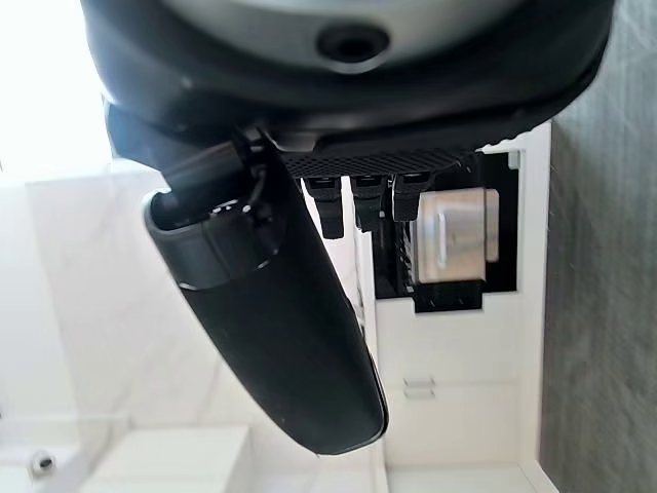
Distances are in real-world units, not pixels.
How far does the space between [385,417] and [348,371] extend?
34 mm

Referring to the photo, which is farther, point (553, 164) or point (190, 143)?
point (553, 164)

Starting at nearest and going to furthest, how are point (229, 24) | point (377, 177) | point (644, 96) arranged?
point (229, 24)
point (377, 177)
point (644, 96)

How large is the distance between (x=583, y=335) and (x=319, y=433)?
4.551 feet

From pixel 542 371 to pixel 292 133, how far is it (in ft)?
5.550

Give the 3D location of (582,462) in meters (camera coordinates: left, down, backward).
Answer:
(-0.953, 0.768, -1.154)

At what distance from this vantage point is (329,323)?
0.071 metres

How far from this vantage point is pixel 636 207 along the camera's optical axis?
0.867 metres

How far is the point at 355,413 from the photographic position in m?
0.083

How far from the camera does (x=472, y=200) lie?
99.5cm

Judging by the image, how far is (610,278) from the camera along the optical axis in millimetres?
976

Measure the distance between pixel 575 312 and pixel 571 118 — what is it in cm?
69.3

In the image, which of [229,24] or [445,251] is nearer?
[229,24]

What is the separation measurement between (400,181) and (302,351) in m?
0.092

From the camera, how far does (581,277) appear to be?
3.592 ft

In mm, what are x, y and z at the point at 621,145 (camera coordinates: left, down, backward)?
(-853, -330, -896)

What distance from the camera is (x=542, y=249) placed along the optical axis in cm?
128.4

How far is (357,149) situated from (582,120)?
1353 mm

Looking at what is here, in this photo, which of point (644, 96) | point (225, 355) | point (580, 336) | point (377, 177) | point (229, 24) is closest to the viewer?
point (229, 24)

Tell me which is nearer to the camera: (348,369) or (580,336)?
(348,369)

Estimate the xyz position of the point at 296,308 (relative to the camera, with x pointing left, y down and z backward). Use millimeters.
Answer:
(7, 11, -66)

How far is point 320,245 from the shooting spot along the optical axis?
7.2cm

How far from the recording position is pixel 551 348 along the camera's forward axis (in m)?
1.285
